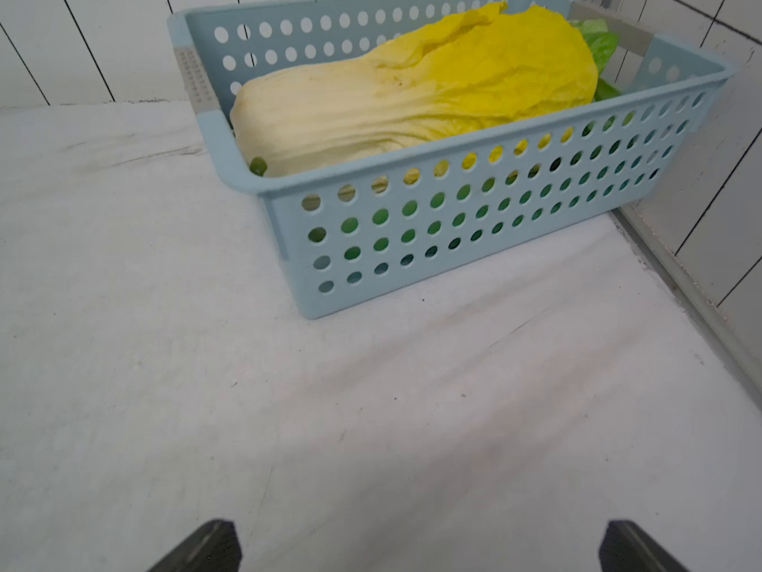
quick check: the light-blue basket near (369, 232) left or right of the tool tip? left
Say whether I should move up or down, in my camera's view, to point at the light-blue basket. up
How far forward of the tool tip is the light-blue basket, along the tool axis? 0.117 meters
